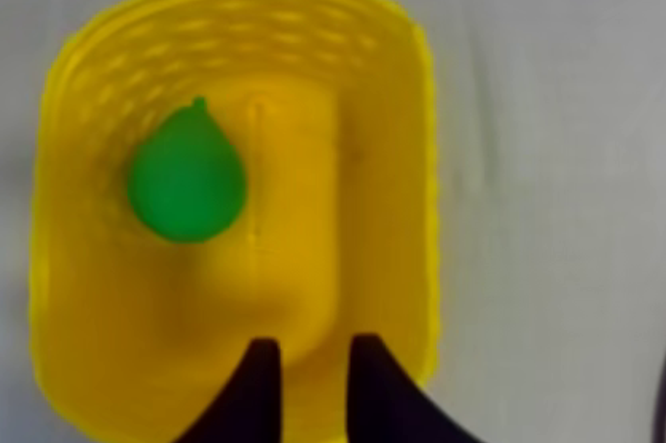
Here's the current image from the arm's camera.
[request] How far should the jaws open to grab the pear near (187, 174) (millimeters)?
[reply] 65 millimeters
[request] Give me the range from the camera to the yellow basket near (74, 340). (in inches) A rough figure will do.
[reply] I'd estimate 12 inches.
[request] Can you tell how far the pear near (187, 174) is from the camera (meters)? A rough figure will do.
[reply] 0.32 meters, roughly.
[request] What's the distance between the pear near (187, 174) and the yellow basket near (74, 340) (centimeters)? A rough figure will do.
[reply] I'd say 11 centimeters.
